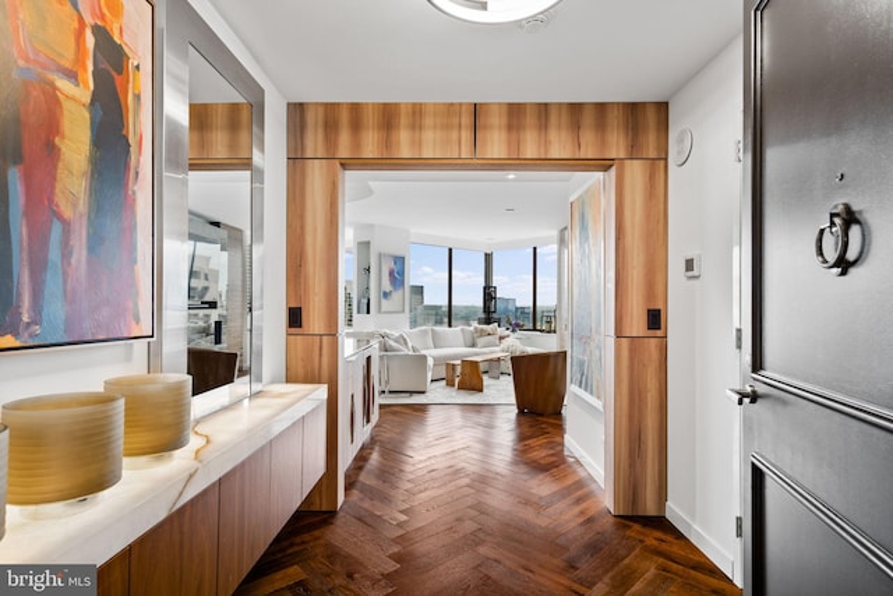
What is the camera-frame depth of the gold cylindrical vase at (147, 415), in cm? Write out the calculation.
Edges: (103, 389), (191, 389)
Actual size parallel to the image plane ≈ 24.0 cm
Size in pixels = 191 − 103 = 88 px
Focal length ≈ 460 px
Distance from the camera = focal length × actual size ÷ size in pixels = 460 × 24.0 ÷ 88 = 125.5 cm
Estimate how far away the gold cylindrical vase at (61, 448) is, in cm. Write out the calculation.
Edges: (0, 419), (124, 419)
Actual size parallel to the image plane ≈ 25.5 cm
Size in pixels = 124 − 0 = 124 px
Distance from the camera = focal length × actual size ÷ size in pixels = 460 × 25.5 ÷ 124 = 94.6 cm
